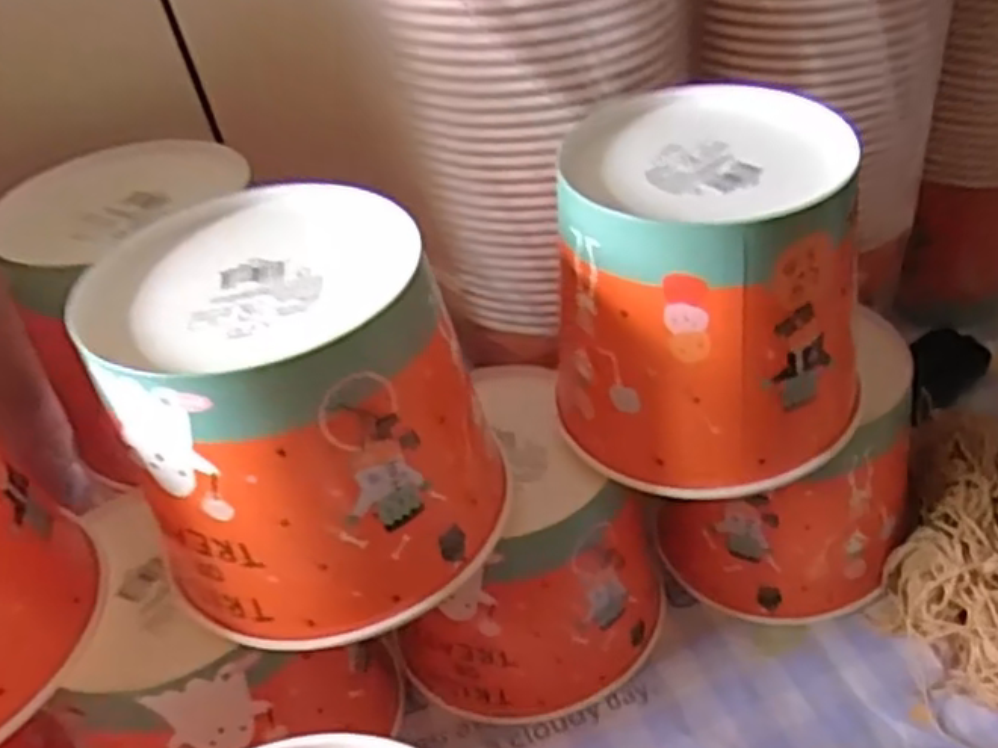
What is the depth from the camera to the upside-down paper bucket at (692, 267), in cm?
44.1
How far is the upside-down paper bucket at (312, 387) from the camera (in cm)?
39.3
